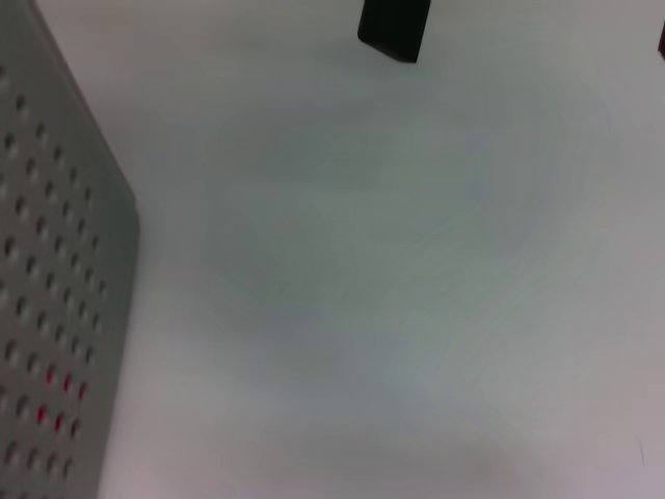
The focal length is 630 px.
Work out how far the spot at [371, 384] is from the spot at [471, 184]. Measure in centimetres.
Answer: 8.5 cm
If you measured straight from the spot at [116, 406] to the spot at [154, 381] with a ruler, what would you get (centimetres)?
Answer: 1.4 cm
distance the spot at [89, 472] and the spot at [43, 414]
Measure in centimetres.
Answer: 3.8 cm
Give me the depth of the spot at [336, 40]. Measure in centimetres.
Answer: 26.9 cm
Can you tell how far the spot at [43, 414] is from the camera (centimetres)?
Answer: 15.4 cm
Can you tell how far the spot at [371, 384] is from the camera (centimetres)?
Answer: 21.1 cm
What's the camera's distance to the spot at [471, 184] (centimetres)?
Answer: 23.9 cm
